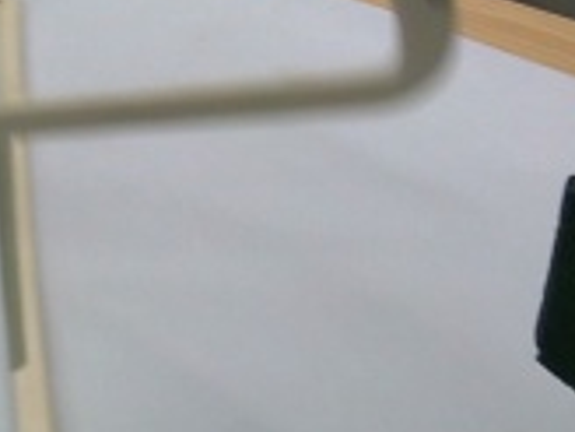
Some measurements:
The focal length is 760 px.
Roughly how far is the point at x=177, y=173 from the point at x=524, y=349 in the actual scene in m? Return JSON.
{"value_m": 0.158}
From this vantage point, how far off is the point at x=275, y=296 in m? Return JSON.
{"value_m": 0.313}
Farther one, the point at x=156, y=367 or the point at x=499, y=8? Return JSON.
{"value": "point at x=499, y=8"}
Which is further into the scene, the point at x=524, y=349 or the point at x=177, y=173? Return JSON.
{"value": "point at x=177, y=173"}
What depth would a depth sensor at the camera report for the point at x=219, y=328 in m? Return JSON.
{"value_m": 0.299}
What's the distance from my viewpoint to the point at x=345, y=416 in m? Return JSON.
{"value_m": 0.280}
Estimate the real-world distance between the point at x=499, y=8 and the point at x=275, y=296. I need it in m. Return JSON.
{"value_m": 0.301}
